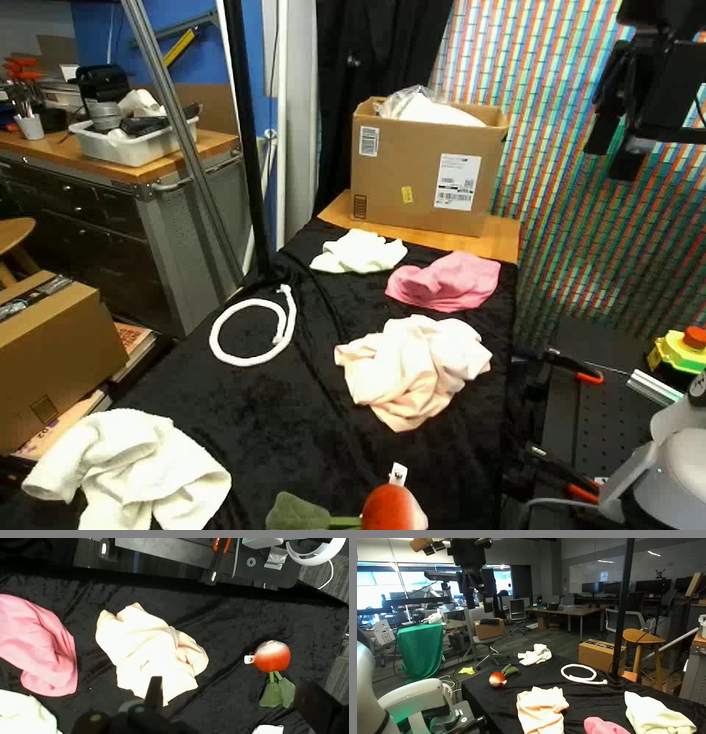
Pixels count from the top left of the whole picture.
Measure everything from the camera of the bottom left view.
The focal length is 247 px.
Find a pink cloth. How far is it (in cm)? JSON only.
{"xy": [30, 646], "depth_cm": 51.9}
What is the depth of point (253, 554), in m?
0.532
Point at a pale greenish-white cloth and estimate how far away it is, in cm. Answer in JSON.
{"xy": [22, 725], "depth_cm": 61.4}
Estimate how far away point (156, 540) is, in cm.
50.9
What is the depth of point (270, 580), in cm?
56.0
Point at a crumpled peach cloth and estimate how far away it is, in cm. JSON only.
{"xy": [145, 649], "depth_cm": 53.7}
